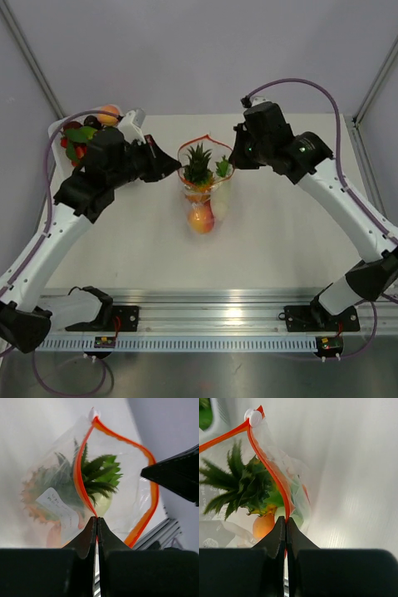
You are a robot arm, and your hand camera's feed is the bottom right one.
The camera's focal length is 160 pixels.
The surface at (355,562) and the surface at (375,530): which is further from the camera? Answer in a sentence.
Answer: Of the surface at (355,562) and the surface at (375,530), the more remote from the camera is the surface at (375,530).
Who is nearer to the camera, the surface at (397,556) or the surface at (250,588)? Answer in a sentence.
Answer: Measured from the camera, the closer of the surface at (397,556) and the surface at (250,588) is the surface at (250,588).
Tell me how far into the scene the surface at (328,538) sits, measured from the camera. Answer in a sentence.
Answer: In camera coordinates, the surface at (328,538) has a depth of 42.6 cm.
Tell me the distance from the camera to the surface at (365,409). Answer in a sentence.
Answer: The surface at (365,409) has a depth from the camera of 39.4 cm.
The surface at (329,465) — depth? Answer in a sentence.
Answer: The estimated depth of the surface at (329,465) from the camera is 41.8 cm.
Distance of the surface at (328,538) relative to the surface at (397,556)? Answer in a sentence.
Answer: The surface at (397,556) and the surface at (328,538) are 15.9 cm apart.
